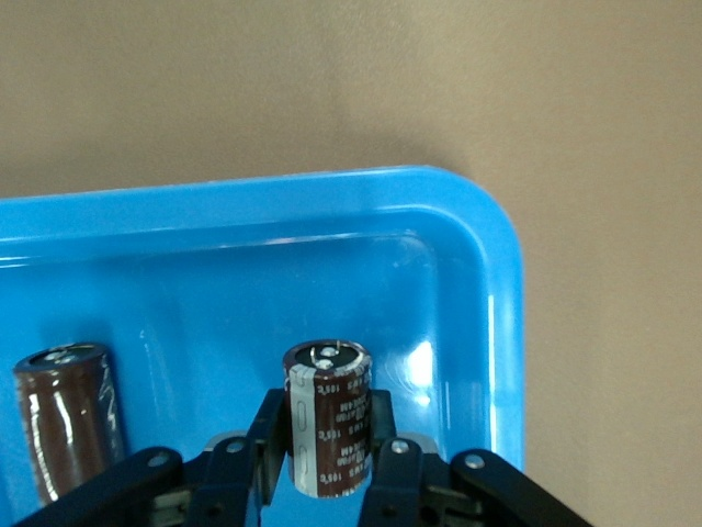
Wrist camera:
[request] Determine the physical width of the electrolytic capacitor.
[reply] About 2.7 cm.
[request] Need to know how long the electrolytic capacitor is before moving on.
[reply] About 5.2 cm.
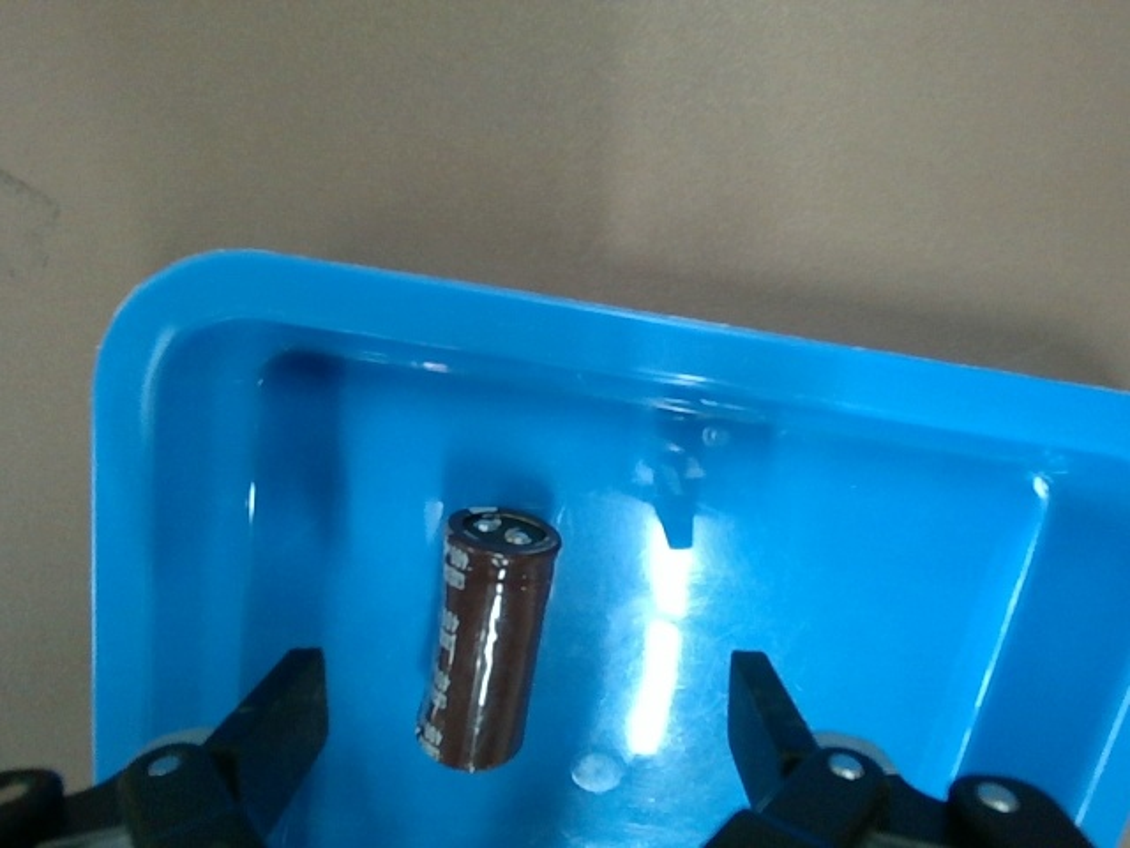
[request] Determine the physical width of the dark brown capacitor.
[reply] About 2.5 cm.
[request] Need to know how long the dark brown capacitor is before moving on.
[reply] About 6.7 cm.
